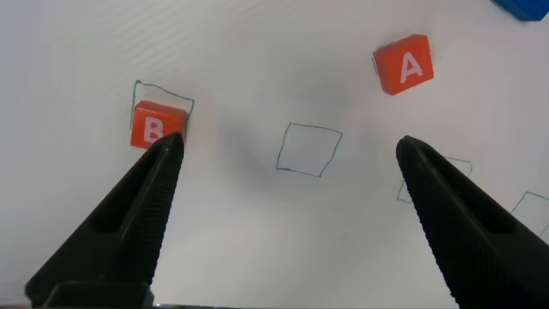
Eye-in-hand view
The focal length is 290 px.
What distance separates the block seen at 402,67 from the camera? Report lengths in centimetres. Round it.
around 19 centimetres
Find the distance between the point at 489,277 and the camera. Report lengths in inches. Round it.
around 3 inches
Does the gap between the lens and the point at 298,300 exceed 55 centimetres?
no
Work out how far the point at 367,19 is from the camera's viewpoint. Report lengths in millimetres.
around 187 millimetres
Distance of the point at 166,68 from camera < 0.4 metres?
yes
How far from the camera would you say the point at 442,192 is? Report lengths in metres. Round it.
around 0.09 metres
